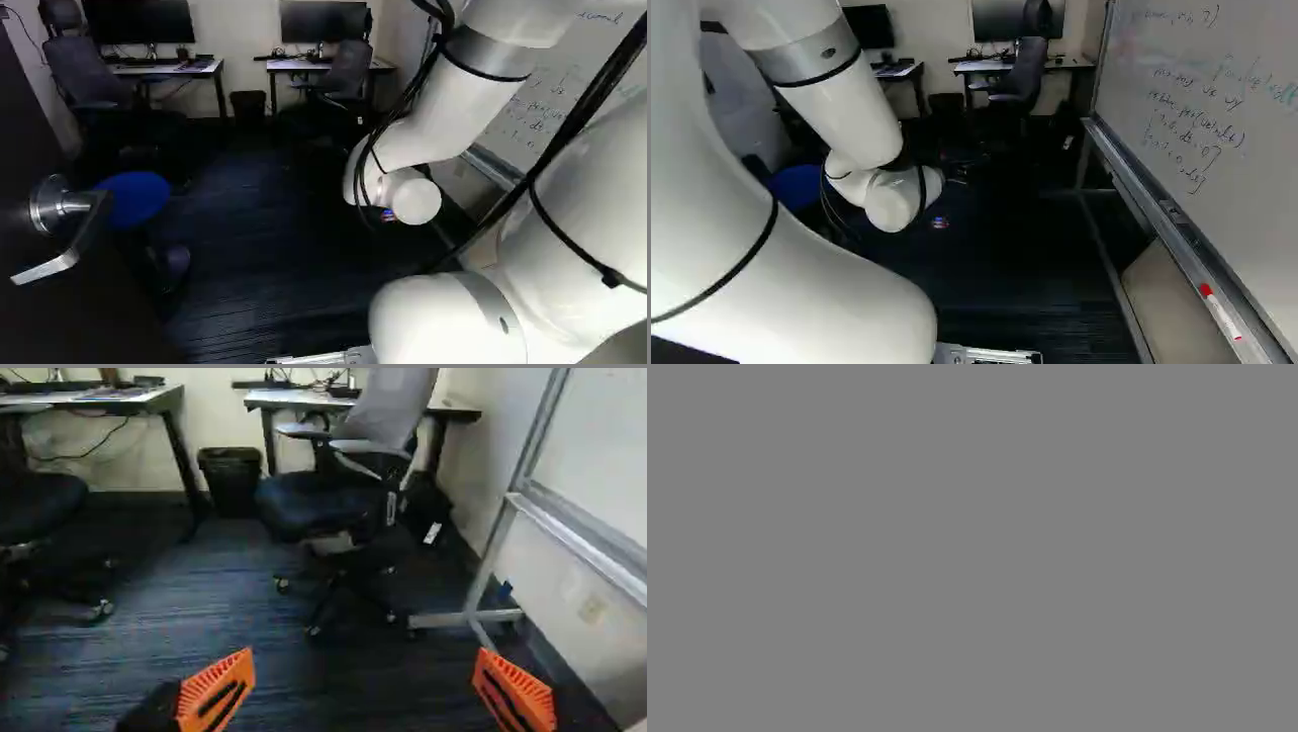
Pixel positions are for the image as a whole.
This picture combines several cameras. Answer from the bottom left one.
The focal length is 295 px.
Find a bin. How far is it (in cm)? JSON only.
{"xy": [231, 478], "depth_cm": 196.2}
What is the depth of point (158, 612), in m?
1.375
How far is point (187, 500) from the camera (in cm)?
221.9
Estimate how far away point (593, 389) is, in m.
0.669
